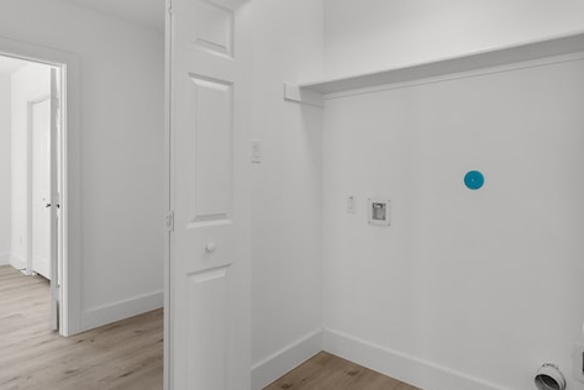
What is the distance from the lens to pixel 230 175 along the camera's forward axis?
1.74 meters

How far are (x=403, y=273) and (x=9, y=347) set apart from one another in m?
2.79

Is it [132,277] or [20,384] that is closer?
[20,384]

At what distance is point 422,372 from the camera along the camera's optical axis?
2.18 m

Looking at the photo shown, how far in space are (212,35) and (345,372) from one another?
81.0 inches

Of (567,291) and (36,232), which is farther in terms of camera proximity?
(36,232)

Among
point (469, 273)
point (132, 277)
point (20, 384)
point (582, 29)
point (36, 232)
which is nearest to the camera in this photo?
point (582, 29)

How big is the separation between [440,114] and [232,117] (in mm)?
1143

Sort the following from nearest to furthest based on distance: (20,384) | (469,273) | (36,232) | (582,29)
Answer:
1. (582,29)
2. (469,273)
3. (20,384)
4. (36,232)

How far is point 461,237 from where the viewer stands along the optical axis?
2.01m

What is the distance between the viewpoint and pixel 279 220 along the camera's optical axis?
2.31 m

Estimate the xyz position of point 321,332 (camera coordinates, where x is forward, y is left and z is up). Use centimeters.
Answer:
(264, -21, -94)

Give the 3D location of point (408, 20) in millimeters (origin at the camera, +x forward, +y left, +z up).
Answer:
(2187, -700, 1051)

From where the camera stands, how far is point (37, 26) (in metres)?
2.81

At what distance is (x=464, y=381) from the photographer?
202cm

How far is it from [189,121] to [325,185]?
4.11ft

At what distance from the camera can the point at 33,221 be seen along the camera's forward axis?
463cm

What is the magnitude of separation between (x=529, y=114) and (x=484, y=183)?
0.39 metres

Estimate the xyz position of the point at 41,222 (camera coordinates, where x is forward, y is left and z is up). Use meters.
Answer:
(4.50, 2.85, -0.31)

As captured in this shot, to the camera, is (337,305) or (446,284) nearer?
(446,284)

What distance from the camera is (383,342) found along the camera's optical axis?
2.36 meters

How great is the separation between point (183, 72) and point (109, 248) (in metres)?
2.29

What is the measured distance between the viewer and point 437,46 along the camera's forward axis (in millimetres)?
2076
